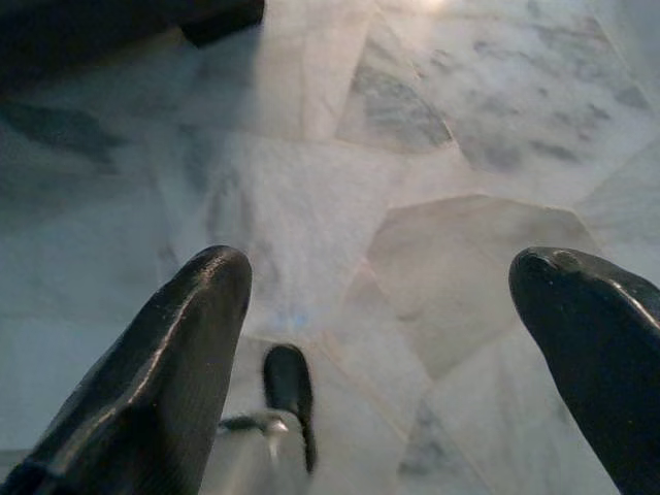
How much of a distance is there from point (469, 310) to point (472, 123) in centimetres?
31.0

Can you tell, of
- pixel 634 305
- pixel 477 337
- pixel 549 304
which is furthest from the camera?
pixel 477 337

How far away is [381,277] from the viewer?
64.8cm

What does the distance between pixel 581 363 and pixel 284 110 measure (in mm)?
669

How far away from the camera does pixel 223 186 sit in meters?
0.669

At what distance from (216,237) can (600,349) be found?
63.0 centimetres

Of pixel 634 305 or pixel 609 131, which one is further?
pixel 609 131

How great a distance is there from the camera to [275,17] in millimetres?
715

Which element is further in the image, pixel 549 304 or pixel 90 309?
pixel 90 309

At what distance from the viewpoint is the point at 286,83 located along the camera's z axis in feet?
2.285

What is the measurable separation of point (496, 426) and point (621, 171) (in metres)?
0.465

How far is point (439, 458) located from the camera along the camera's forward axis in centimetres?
61.2

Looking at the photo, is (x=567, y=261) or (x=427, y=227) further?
(x=427, y=227)

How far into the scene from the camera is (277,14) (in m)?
0.715

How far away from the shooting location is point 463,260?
0.655 metres

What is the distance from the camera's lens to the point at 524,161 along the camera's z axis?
0.684 meters

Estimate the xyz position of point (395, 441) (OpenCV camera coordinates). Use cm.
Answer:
(9.5, 29.8, 61.3)

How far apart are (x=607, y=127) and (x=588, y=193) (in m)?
0.124

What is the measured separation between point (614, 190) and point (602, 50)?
25.2 cm

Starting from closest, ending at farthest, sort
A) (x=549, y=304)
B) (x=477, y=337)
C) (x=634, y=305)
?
(x=634, y=305) → (x=549, y=304) → (x=477, y=337)

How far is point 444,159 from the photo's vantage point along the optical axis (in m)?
0.681

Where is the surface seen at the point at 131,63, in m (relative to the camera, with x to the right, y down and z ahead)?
(-0.372, -0.331, 0.766)

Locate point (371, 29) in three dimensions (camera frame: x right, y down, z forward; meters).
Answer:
(0.069, -0.365, 0.709)
